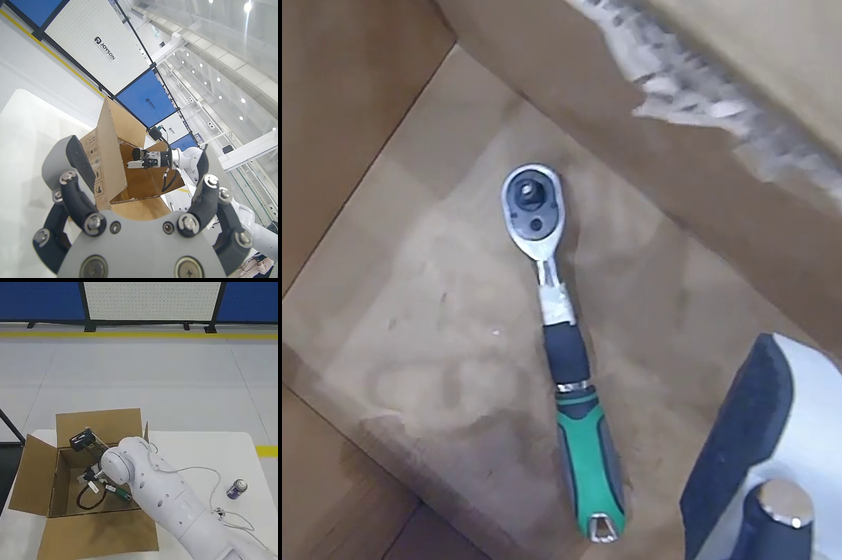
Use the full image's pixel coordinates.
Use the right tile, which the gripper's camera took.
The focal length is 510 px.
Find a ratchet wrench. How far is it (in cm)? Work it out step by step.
Pixel: (565, 363)
Edges: (525, 166), (603, 543)
Apparent span = sqrt((603 - 525)^2 + (543 - 166)^2) = 385 px
Physical span: about 19.7 cm
Distance = focal length * physical span / apparent span = 510 * 19.7 / 385 = 26.1 cm
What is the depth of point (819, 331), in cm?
22.2
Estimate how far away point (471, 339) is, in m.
0.282
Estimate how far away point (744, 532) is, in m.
0.072
